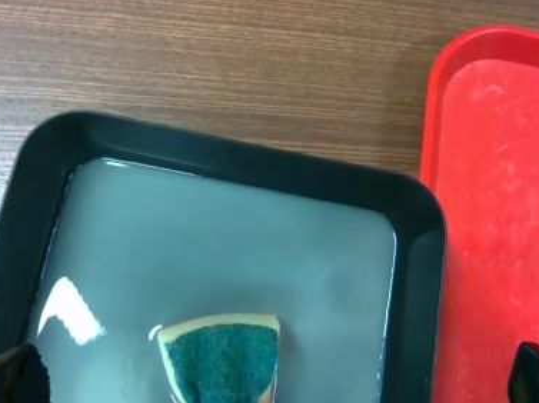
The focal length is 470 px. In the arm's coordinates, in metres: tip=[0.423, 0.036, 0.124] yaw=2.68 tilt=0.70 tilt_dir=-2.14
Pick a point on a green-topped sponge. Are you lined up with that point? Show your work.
Green-topped sponge: at (219, 347)
Where the gripper would land if it went straight down: (255, 343)
Error right in the picture: about -0.016 m
Error up in the picture: about -0.002 m
Picture right, in the arm's axes = (cos(yaw), sin(yaw)) = (cos(2.68), sin(2.68)) = (-0.895, 0.445)
Picture up, in the arm's axes = (-sin(yaw), cos(yaw)) = (-0.445, -0.895)
Move = error right * picture right + error up * picture up = -0.016 * (-0.895, 0.445) + (-0.002) * (-0.445, -0.895) = (0.015, -0.005) m
Target = tip + move = (0.423, 0.036) + (0.015, -0.005) = (0.438, 0.031) m
Distance to move = sqrt(0.015^2 + (-0.005)^2) = 0.016 m
Lined up (within 0.02 m)? 0.016 < 0.02, so yes
